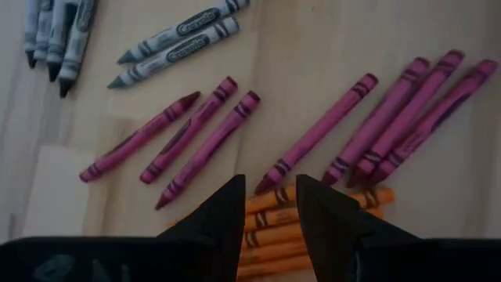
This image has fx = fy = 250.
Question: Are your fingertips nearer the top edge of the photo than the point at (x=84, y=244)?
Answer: Yes.

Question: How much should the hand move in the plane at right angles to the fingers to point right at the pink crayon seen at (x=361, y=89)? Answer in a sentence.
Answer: Aligning the claw with the pink crayon seen at (x=361, y=89) in the gripper's own frame takes 0.051 m to the right and 0.035 m up.

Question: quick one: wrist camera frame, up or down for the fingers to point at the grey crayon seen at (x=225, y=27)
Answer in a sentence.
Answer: To line up on the grey crayon seen at (x=225, y=27), the camera view shows the gripper should go up.

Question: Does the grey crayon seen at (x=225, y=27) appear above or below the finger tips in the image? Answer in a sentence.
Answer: The grey crayon seen at (x=225, y=27) appears above the finger tips in the image.

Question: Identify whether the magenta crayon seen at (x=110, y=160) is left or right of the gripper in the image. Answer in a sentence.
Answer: With respect to the fingers, the magenta crayon seen at (x=110, y=160) is located on the left.

